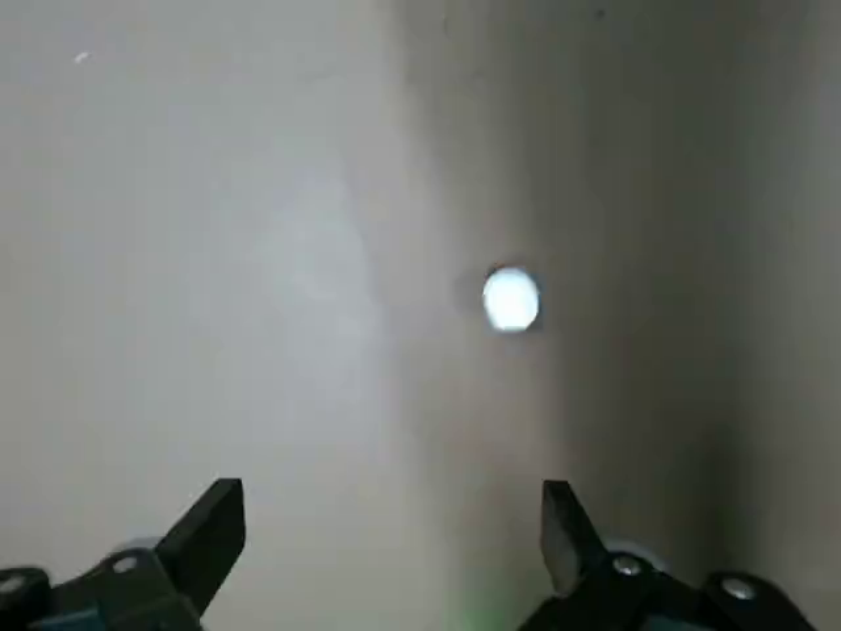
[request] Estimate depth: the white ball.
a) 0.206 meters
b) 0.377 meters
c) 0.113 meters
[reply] b
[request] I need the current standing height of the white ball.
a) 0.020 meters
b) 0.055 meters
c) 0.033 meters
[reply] a
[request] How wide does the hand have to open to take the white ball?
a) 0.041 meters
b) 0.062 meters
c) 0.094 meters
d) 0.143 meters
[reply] a
